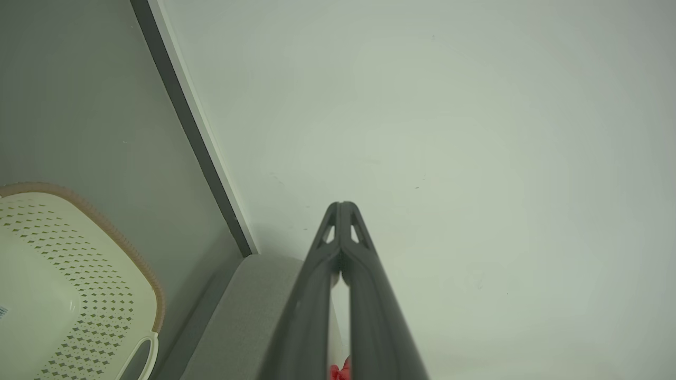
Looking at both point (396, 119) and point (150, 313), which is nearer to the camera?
point (150, 313)

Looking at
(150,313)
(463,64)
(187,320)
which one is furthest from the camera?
(187,320)

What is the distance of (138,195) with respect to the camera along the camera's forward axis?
54.3 centimetres

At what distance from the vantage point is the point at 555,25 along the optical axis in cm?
45.4

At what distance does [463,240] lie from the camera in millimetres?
695

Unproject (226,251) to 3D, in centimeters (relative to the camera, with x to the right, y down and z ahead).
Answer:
(-35.5, 15.7, 80.7)

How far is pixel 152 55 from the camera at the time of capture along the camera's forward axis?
536 mm

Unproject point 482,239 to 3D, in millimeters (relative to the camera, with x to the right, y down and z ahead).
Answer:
(384, 100, 682)

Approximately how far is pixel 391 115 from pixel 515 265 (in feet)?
1.758

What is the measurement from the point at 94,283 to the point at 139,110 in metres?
0.374

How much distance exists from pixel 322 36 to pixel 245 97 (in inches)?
8.49

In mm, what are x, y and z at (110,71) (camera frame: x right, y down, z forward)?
(-448, -256, 478)

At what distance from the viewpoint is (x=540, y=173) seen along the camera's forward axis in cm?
57.8

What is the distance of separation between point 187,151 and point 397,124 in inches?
21.65

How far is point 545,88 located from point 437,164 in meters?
0.260

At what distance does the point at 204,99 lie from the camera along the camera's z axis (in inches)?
23.19

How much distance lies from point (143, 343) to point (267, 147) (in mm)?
461

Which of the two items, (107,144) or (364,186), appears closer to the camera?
(107,144)

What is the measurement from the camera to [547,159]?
1.857 feet

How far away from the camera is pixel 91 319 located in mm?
387

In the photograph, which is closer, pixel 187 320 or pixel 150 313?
pixel 150 313

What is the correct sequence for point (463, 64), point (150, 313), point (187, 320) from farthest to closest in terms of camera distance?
1. point (187, 320)
2. point (463, 64)
3. point (150, 313)

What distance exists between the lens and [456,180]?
2.083ft
